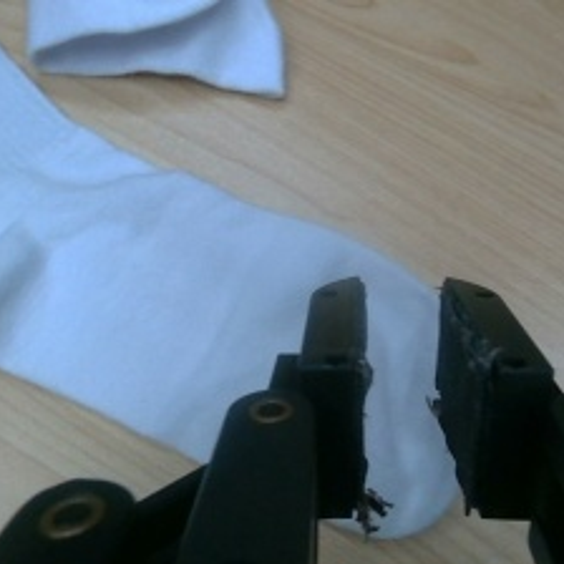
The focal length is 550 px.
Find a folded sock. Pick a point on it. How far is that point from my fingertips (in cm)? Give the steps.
Where the fingertips would meet: pixel (389, 333), depth ≈ 11.2 cm
Folded sock: pixel (154, 39), depth ≈ 19.3 cm
Ahead = object depth - fingertip depth = 19.3 - 11.2 = 8.1 cm
Right of the fingertips ≈ -7.7 cm
Down from the fingertips ≈ -10.0 cm
Distance = sqrt(ahead^2 + right^2 + down^2) = sqrt(8.1^2 + (-7.7)^2 + (-10.0)^2) = 15.0 cm
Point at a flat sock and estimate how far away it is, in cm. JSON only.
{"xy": [127, 280], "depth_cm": 17.6}
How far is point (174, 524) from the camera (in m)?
0.07
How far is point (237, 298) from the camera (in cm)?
18.0
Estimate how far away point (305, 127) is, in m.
0.21
